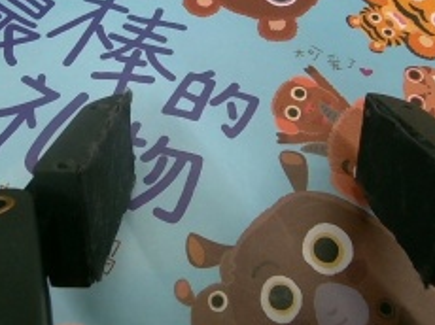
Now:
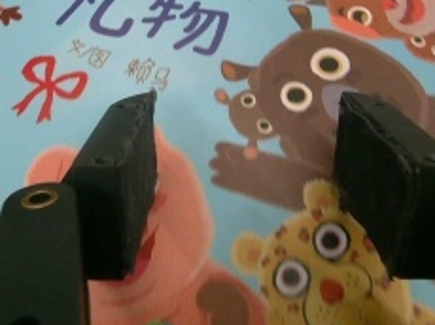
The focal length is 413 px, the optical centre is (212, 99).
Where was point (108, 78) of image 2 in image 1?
hidden
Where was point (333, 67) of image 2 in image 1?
[331, 254]
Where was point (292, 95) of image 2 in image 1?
[275, 297]
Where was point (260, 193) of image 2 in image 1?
out of view
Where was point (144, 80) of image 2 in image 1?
hidden
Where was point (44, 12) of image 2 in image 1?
out of view
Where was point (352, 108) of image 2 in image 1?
on the gripper
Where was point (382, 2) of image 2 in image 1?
hidden
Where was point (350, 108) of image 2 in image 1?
on the gripper
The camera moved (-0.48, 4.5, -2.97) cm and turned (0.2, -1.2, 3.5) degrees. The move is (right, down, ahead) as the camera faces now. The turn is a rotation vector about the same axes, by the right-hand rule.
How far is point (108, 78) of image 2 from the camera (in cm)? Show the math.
In image 1: hidden, so can't triangulate
Depth by eye ≈ 12.8 cm
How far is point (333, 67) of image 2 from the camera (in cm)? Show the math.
In image 1: (331, 254)
Lens distortion: small
Corrected for the turn = (331, 254) rotated by (-0.2, 1.2, -3.5) degrees = (350, 249)
Disparity in y = 249 - 67 = 182 px
Pixels from centre = 249 - 99 = 150 px
Depth = (focal length · move down - pixels from centre · move ahead) / disparity = (413 · 4.5 - 150 · (-2.97)) / 182 = (1858.5 - (-445.5)) / 182 = 2304 / 182 = 12.7 cm
